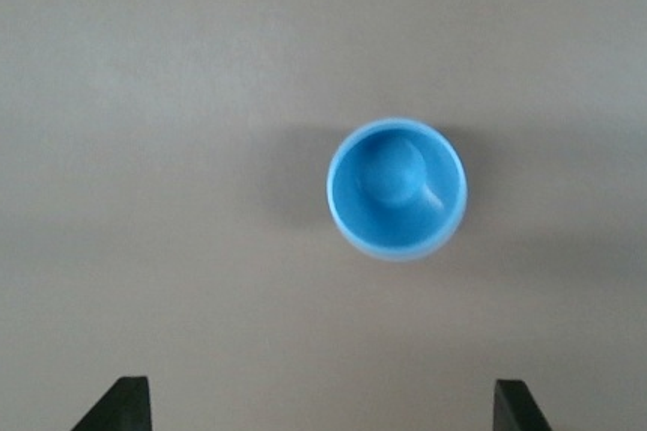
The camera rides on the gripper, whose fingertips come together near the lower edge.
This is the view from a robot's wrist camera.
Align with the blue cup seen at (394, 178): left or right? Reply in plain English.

Measured against the claw, the blue cup seen at (394, 178) lies right.

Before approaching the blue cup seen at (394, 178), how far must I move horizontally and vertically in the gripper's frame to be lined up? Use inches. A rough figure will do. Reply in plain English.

The in-plane displacement from the gripper axis to the blue cup seen at (394, 178) amounts to 1 in to the right and 2 in up.

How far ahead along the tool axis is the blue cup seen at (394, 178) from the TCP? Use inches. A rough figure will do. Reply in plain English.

The along-axis distance from the fingertips to the blue cup seen at (394, 178) works out to 11 in.

